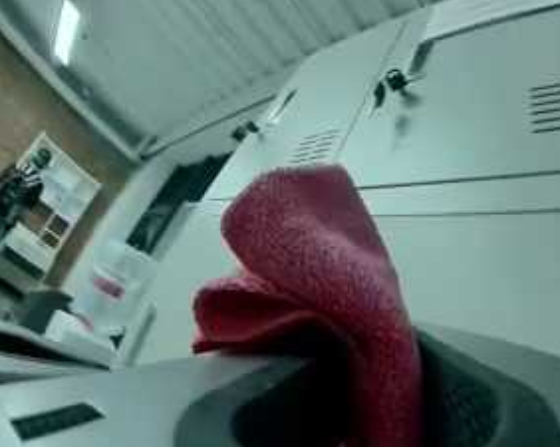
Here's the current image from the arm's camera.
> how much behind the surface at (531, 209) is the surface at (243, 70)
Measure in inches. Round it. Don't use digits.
ninety-one inches
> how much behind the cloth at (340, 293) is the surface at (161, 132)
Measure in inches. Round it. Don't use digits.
one hundred seventy-one inches
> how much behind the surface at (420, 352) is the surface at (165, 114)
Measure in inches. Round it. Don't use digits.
one hundred forty-nine inches
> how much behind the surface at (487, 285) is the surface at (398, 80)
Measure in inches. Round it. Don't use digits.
six inches
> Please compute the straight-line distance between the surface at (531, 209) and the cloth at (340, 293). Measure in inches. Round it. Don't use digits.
six inches
